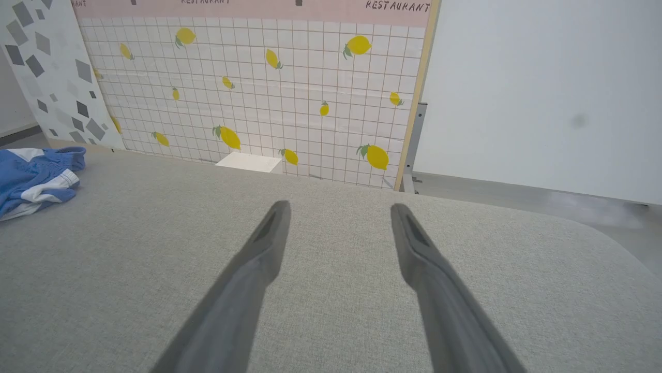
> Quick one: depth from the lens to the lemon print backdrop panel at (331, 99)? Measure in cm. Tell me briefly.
Roughly 86.4 cm.
